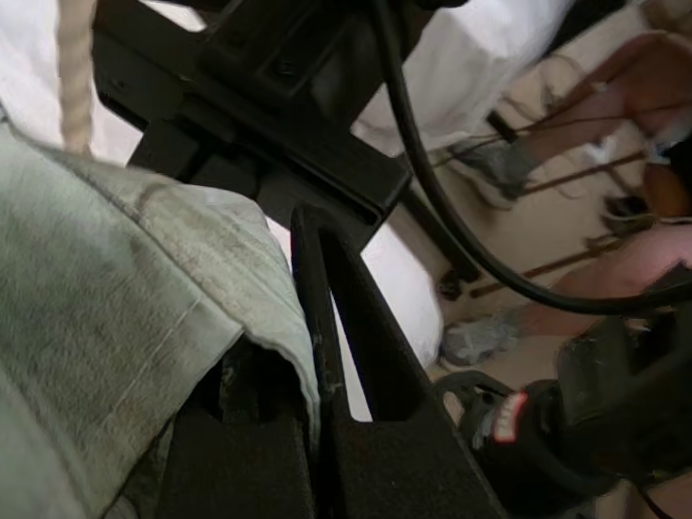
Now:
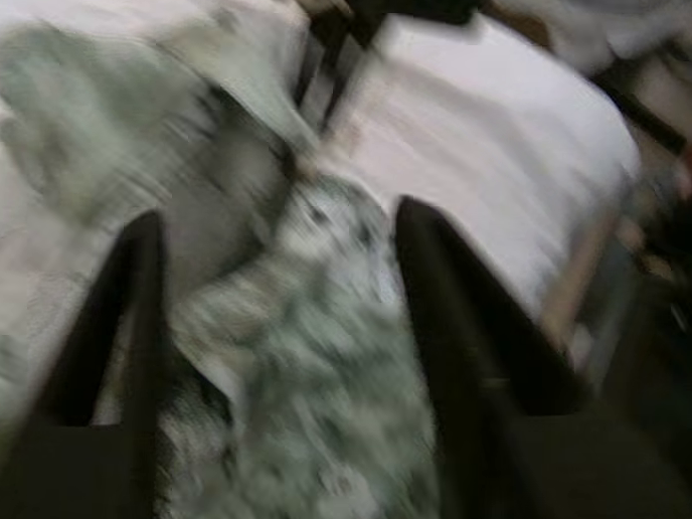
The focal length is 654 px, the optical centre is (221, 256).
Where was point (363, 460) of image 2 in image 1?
out of view
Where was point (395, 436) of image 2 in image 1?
out of view
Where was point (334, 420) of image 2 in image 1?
out of view
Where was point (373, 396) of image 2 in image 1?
out of view
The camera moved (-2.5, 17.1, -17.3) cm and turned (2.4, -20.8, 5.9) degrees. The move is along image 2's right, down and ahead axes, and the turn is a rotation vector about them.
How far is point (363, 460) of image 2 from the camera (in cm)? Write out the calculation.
Same point in image 1: out of view, so can't triangulate
Depth ≈ 46.6 cm
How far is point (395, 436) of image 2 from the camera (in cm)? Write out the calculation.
Same point in image 1: out of view, so can't triangulate
Depth ≈ 47.2 cm
